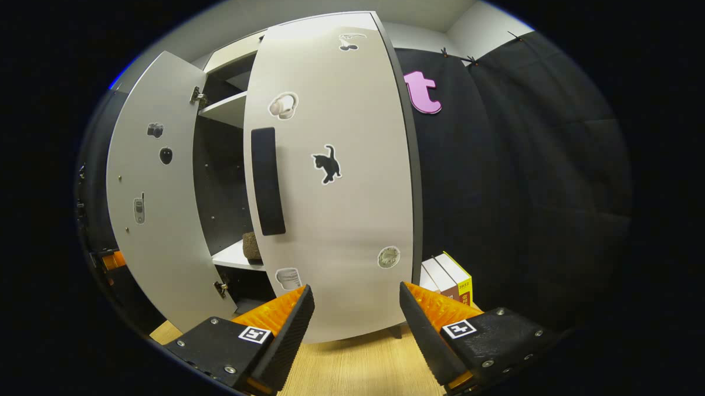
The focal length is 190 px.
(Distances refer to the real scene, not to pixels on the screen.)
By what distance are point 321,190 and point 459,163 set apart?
0.74 metres

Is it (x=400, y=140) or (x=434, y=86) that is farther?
(x=434, y=86)

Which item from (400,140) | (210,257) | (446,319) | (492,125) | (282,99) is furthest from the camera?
(492,125)

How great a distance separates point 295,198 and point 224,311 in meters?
0.44

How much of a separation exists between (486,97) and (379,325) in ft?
4.04

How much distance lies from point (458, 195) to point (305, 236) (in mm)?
740

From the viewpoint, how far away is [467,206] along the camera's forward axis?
753mm

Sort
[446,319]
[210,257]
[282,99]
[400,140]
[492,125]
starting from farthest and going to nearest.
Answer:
[492,125]
[210,257]
[400,140]
[282,99]
[446,319]

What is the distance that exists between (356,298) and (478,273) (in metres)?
0.83

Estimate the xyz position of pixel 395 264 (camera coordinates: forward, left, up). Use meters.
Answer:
(0.326, -0.081, -0.142)

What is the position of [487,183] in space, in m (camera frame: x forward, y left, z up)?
(0.729, -0.646, 0.078)

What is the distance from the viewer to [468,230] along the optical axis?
2.481ft

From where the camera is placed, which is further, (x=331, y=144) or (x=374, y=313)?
(x=374, y=313)

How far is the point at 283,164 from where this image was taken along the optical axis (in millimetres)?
261

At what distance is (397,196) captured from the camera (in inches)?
12.34

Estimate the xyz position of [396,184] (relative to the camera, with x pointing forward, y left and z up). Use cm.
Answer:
(31.0, -7.4, 2.6)

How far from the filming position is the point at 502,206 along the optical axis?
0.70 metres

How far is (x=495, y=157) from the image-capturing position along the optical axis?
2.342 feet

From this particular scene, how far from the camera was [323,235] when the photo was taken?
28.6 cm

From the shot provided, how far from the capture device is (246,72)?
410mm

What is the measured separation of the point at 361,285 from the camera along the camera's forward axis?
0.31 m

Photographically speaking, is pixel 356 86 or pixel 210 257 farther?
pixel 210 257

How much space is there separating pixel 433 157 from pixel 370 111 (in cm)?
58.6
